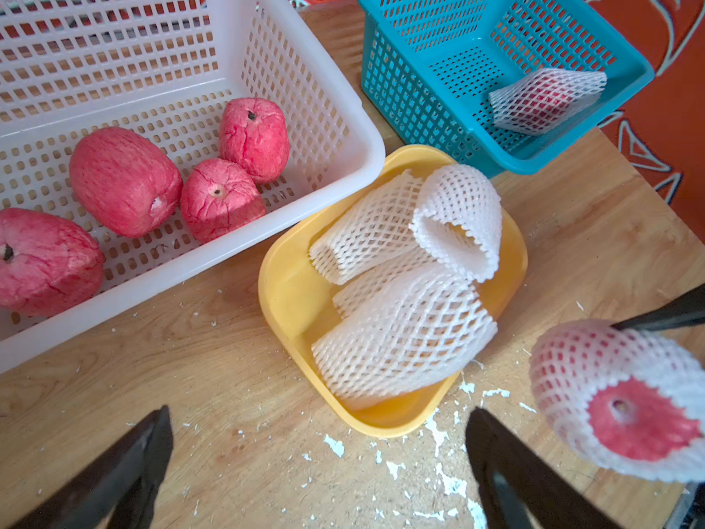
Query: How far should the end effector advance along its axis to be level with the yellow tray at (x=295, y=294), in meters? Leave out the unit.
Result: 0.174
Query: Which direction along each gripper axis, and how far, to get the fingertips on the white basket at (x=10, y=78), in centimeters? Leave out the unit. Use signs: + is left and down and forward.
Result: +26.8, -10.1, +23.2
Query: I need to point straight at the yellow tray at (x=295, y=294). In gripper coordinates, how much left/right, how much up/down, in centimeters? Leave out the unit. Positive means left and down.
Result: +2.3, +7.0
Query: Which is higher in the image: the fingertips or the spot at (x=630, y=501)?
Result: the fingertips
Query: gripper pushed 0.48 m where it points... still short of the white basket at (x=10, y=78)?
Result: no
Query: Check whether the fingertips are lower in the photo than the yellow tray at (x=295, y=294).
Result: yes
